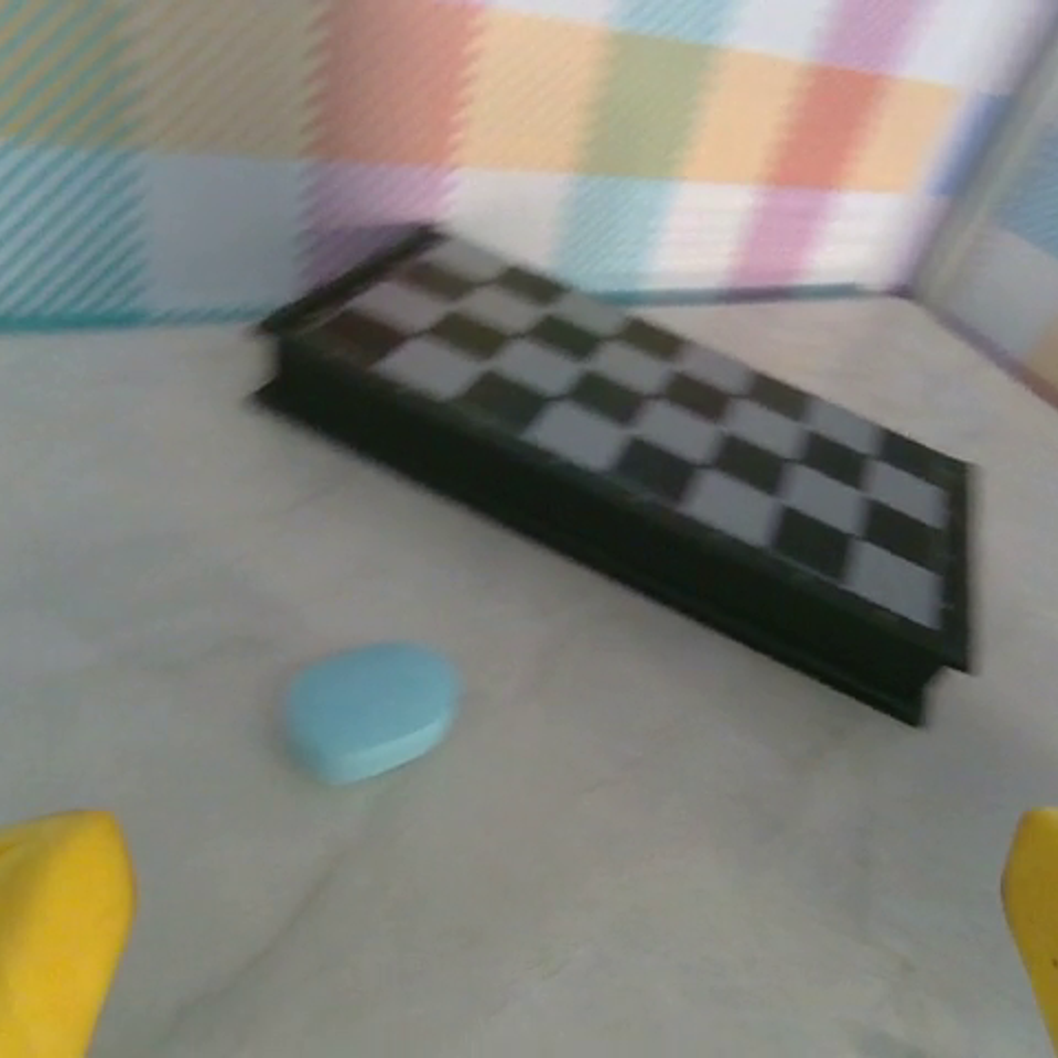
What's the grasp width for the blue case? around 2.4 in
